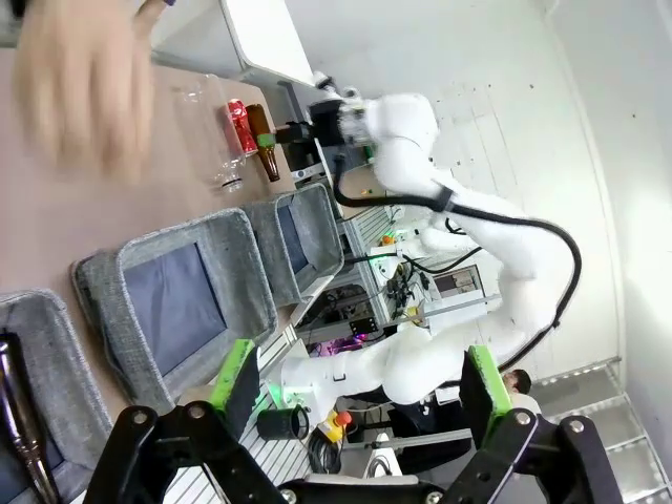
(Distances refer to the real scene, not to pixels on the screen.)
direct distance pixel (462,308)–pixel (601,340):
2.1 m.
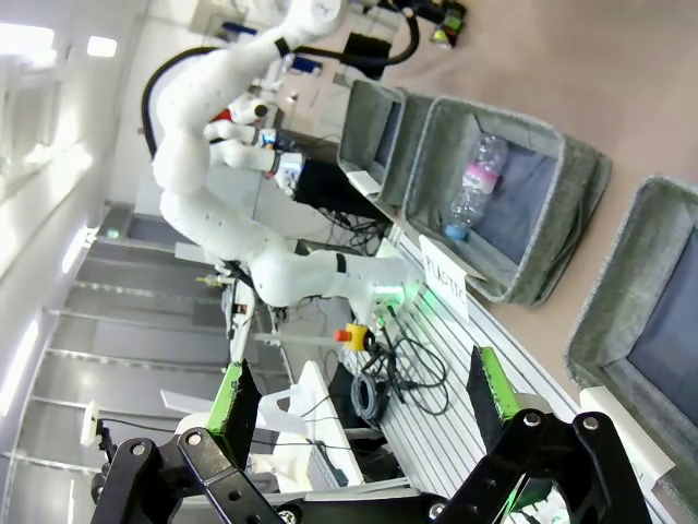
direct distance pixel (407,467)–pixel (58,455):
3.0 m.
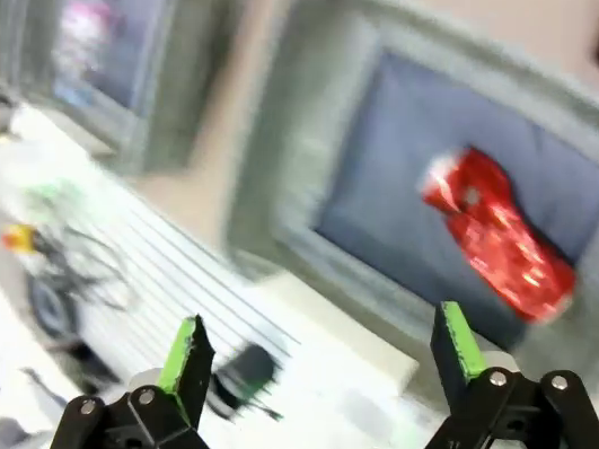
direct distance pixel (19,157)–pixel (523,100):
0.9 m.
